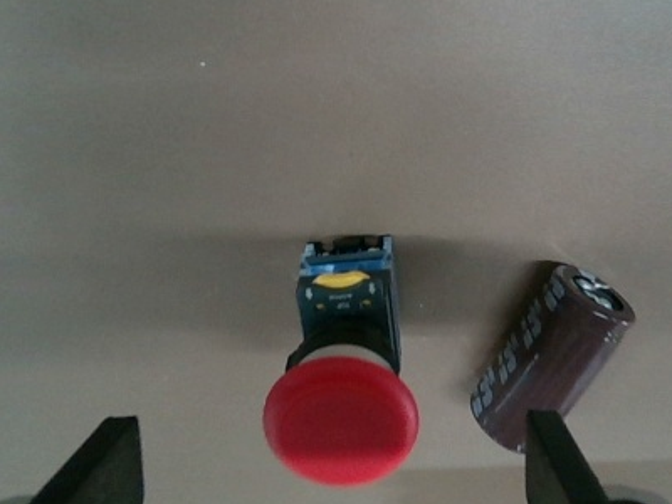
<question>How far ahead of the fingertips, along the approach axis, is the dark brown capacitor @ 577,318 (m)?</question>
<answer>Roughly 0.043 m ahead of the tips.</answer>
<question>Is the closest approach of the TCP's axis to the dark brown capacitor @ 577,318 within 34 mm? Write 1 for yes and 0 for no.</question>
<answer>0</answer>
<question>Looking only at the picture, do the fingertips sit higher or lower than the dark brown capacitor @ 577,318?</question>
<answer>The fingertips are lower in the picture.</answer>
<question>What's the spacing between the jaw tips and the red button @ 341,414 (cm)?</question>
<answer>Distance is 0.9 cm.</answer>
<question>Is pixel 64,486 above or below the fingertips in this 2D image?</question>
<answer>In the 2D image, pixel 64,486 is below the fingertips.</answer>
